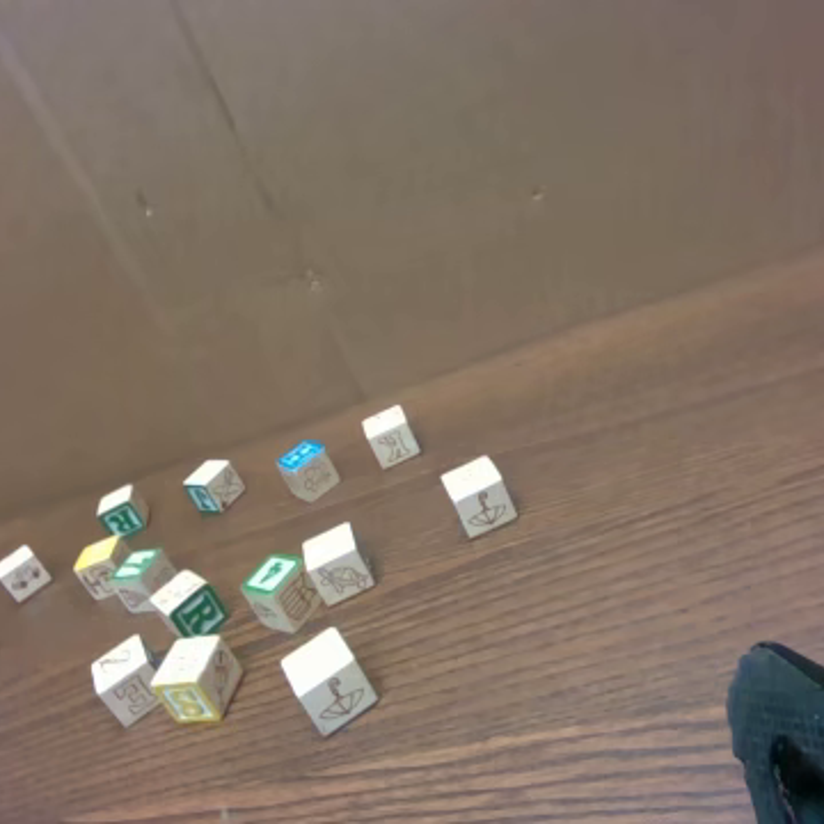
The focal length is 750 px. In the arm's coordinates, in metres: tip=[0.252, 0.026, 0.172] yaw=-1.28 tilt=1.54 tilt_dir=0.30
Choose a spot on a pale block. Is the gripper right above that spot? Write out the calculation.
Pale block: at (335, 694)
Spot straight below the gripper: below the image
Gap right in the image ≈ -0.093 m
Gap up in the image ≈ 0.171 m
Image right, in the arm's axes = (cos(yaw), sin(yaw)) = (cos(-1.28), sin(-1.28)) = (0.287, -0.958)
Image up, in the arm's axes = (-sin(yaw), cos(yaw)) = (0.958, 0.287)
Move = gap right × image right + gap up × image up = -0.093 × (0.287, -0.958) + 0.171 × (0.958, 0.287) = (0.137, 0.138) m
Target = tip + move = (0.252, 0.026) + (0.137, 0.138) = (0.389, 0.164) m
Distance to move = √(0.137² + 0.138²) = 0.194 m
Lined up (within 0.02 m)? 0.194 ≥ 0.02, so no
